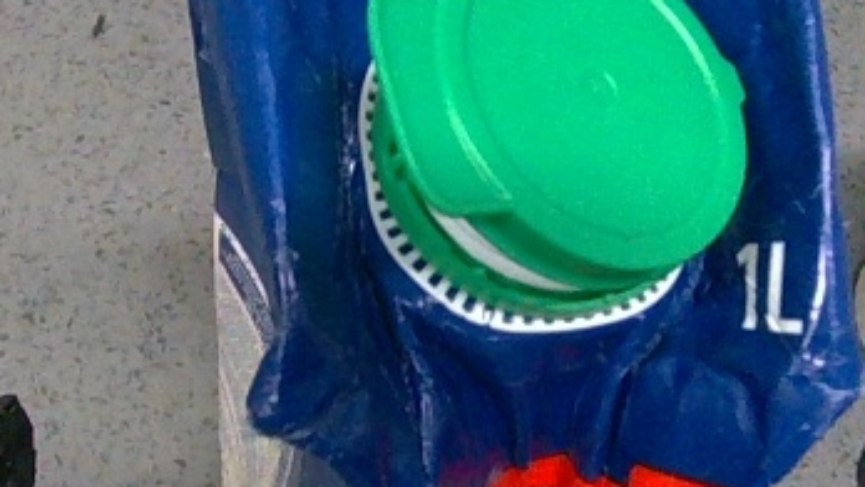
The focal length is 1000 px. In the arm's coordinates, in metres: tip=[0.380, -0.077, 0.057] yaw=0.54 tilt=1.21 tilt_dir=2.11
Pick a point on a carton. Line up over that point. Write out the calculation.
Carton: at (550, 272)
Where the gripper would land: (446, 438)
Offset right in the image ~ 0.005 m
Offset up in the image ~ -0.004 m
Image right, in the arm's axes = (cos(yaw), sin(yaw)) = (cos(0.54), sin(0.54)) = (0.858, 0.514)
Image up, in the arm's axes = (-sin(yaw), cos(yaw)) = (-0.514, 0.858)
Move = offset right * image right + offset up * image up = 0.005 * (0.858, 0.514) + (-0.004) * (-0.514, 0.858) = (0.006, -0.001) m
New position = tip + move = (0.380, -0.077) + (0.006, -0.001) = (0.386, -0.078) m
Distance to move = sqrt(0.006**2 + (-0.001)**2) = 0.006 m
Already lined up (within 0.02 m)? 0.006 < 0.02, so yes
